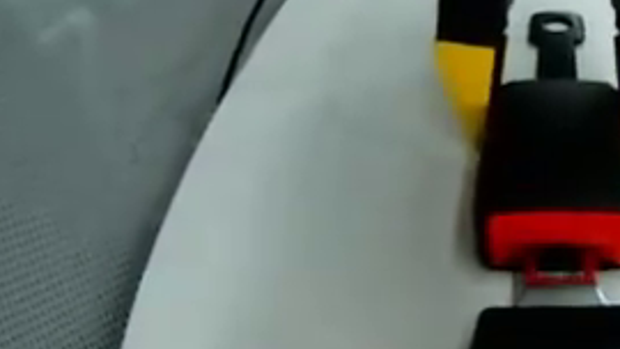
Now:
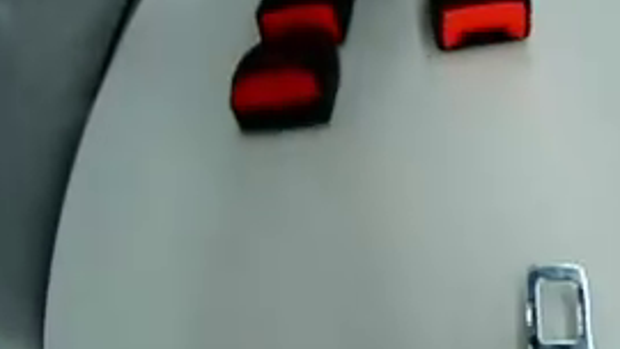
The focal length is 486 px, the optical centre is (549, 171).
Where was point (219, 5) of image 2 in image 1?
[366, 122]
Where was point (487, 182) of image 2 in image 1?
out of view
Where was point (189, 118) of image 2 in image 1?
out of view
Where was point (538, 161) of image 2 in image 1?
out of view
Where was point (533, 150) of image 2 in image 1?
out of view
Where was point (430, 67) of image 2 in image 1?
out of view
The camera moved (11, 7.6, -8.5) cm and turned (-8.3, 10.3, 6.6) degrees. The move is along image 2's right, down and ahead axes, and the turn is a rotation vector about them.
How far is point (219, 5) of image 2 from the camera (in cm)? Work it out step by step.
In image 1: (366, 122)
Lens distortion: too large to triangulate
Estimated depth ≈ 26.0 cm
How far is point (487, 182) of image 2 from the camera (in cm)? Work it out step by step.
In image 1: out of view, so can't triangulate
Estimated depth ≈ 20.6 cm
